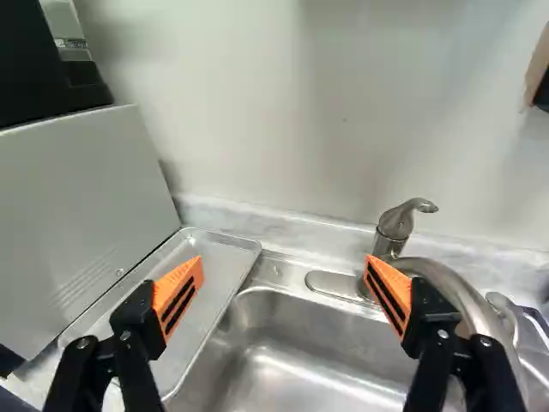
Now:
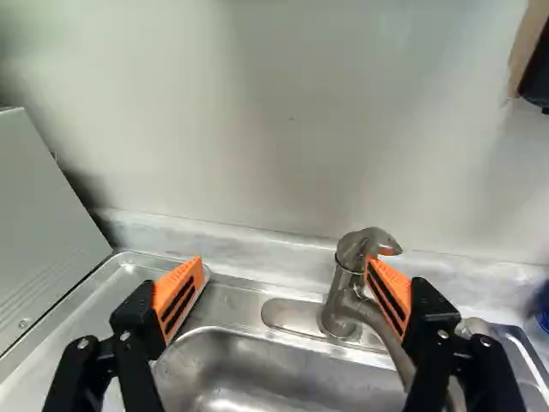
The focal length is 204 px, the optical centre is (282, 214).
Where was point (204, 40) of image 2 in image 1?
[283, 60]
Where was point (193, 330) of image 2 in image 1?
[249, 288]
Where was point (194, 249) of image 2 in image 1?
[247, 227]
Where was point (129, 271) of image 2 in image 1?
[192, 243]
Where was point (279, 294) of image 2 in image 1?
[320, 267]
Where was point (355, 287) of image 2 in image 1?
[392, 253]
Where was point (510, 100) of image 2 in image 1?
[526, 109]
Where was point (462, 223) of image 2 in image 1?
[485, 211]
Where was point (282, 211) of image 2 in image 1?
[326, 197]
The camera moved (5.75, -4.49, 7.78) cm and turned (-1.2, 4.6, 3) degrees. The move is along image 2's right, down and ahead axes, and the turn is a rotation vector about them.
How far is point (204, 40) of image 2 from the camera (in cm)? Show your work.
In image 1: (283, 60)
Lens distortion: small
Corrected for the turn = (283, 60) rotated by (1.2, -4.6, -3) degrees = (258, 53)
Disparity in x = 258 - 204 = 54 px
Pixels from centre = 258 - 282 = -24 px
Depth = (focal length · move right - pixels from centre · move ahead) / disparity = (204 · 5.75 - (-24) · 7.78) / 54 = (1173 - (-186.72)) / 54 = 1359.72 / 54 = 25.2 cm
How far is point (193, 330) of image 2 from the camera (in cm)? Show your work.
In image 1: (249, 288)
Lens distortion: small
Corrected for the turn = (249, 288) rotated by (1.2, -4.6, -3) degrees = (236, 286)
Disparity in y = 286 - 330 = -44 px
Pixels from centre = 286 - 214 = 72 px
Depth = (focal length · move down - pixels from centre · move ahead) / disparity = (204 · (-4.49) - 72 · 7.78) / (-44) = (-915.96 - 560.16) / (-44) = -1476.12 / (-44) = 33.5 cm
